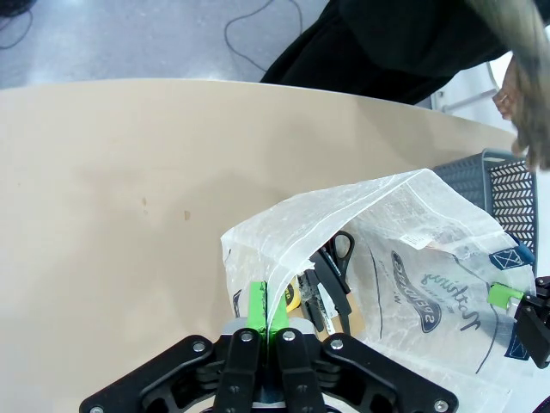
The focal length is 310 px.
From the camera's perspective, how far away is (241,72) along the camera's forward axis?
1356 millimetres

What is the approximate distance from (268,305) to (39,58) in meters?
1.636

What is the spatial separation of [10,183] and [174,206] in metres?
0.245

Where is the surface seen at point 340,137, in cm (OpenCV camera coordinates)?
(11.7, -12.2, 48.4)

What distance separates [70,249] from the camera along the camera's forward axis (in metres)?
0.351

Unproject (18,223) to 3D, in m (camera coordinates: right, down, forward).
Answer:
(-0.338, 0.014, 0.327)

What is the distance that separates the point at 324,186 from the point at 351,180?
0.171 feet

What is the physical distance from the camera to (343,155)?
48.4cm

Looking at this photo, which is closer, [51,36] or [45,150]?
[45,150]

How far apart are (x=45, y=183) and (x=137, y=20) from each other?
1291 mm

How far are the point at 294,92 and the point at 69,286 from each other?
0.432m

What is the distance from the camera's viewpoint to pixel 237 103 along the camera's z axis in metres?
0.431

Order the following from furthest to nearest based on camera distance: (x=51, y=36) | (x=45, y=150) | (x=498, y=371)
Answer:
1. (x=51, y=36)
2. (x=45, y=150)
3. (x=498, y=371)

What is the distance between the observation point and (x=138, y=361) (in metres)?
0.370

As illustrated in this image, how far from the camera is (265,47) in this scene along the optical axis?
55.11 inches

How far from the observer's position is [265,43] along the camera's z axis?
1401mm

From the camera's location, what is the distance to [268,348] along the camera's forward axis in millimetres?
113

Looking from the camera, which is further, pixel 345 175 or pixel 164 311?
pixel 345 175

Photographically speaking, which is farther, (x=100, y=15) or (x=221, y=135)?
(x=100, y=15)

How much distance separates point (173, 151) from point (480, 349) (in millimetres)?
431

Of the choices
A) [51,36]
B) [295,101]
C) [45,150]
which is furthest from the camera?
[51,36]

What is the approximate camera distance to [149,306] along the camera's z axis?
38.1 cm

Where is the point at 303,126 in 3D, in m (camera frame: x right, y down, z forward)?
(0.054, -0.132, 0.463)
